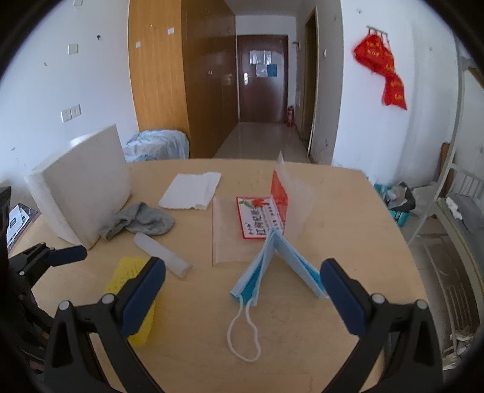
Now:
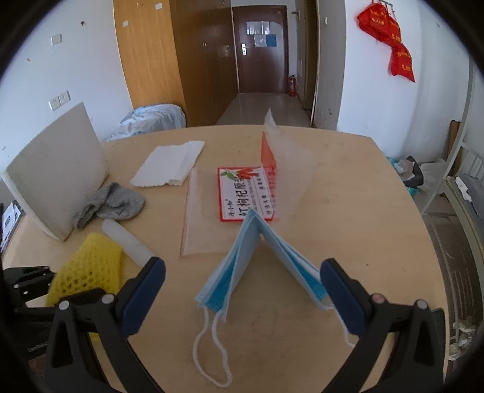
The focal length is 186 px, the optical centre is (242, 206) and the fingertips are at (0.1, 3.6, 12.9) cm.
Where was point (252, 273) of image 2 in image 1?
[268, 277]
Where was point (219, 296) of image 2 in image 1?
[250, 288]
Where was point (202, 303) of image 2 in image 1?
[238, 294]
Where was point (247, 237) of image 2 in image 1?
[269, 248]
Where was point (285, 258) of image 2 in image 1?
[298, 265]
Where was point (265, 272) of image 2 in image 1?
[278, 276]
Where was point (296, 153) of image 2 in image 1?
[305, 189]
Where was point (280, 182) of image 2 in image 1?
[290, 210]
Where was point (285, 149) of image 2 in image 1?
[295, 185]
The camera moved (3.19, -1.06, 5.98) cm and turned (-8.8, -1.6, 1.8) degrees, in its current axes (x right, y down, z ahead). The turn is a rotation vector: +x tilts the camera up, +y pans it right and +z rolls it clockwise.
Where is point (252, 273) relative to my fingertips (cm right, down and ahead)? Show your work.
In image 1: (268, 277)
Lens distortion: too large to triangulate
Depth by eye ≈ 15.9 cm
Right of the camera ≈ 0.9 cm
Down from the camera ≈ 6.1 cm
Offset = (right, down, depth) − fingertips = (0.9, 6.1, 15.9) − (0.1, 3.6, 12.9) = (0.8, 2.5, 3.0) cm
Would the fingertips close on that exact spot? no
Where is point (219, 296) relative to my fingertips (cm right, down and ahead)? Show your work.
In image 1: (250, 288)
Lens distortion: small
With the camera's turn undone = (250, 288) rotated by (8.8, 1.6, -1.8) degrees = (257, 256)
Disparity in y = 256 − 296 = -40 px
Pixels from centre = 256 − 206 = 50 px
Depth = (focal length × move down − pixels from centre × move ahead) ÷ disparity = (186 × (-1.06) − 50 × 5.98) ÷ (-40) = (-197.16 − 299) ÷ (-40) = -496.16 ÷ (-40) = 12.4 cm
Right of the camera ≈ -1.7 cm
Down from the camera ≈ 6.6 cm
Offset = (right, down, depth) − fingertips = (-1.7, 6.6, 12.4) − (0.1, 3.6, 12.9) = (-1.8, 3.0, -0.5) cm
Would the fingertips close on that exact spot? no
